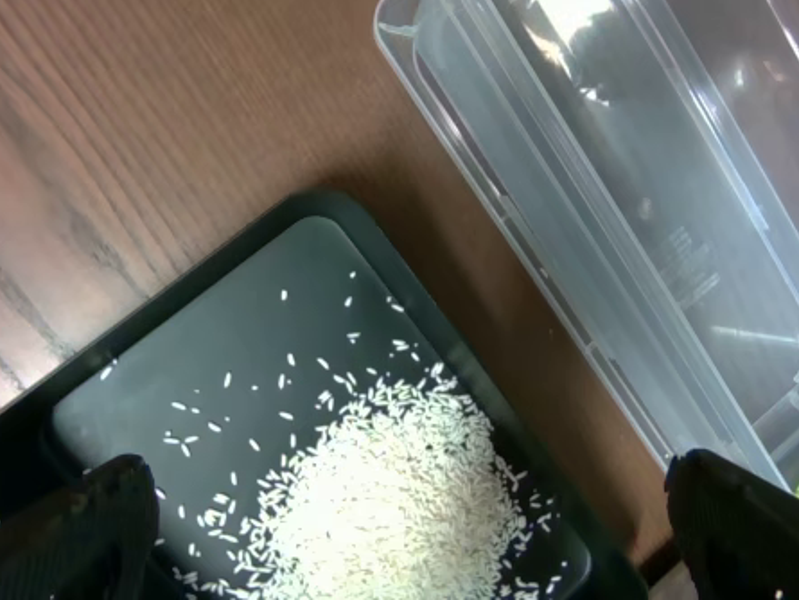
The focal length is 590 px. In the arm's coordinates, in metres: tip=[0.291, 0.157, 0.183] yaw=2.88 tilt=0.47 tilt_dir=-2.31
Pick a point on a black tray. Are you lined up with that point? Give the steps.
Black tray: pixel (51, 437)
Where the gripper would land: (315, 333)
Gap right in the picture ≈ -0.117 m
Gap up in the picture ≈ -0.045 m
Picture right, in the arm's axes = (cos(yaw), sin(yaw)) = (cos(2.88), sin(2.88)) = (-0.966, 0.259)
Picture up, in the arm's axes = (-sin(yaw), cos(yaw)) = (-0.259, -0.966)
Move = gap right × picture right + gap up × picture up = -0.117 × (-0.966, 0.259) + (-0.045) × (-0.259, -0.966) = (0.125, 0.013) m
New position = tip + move = (0.291, 0.157) + (0.125, 0.013) = (0.416, 0.170) m
Distance to move = √(0.125² + 0.013²) = 0.126 m
Lined up (within 0.02 m)? 0.126 ≥ 0.02, so no
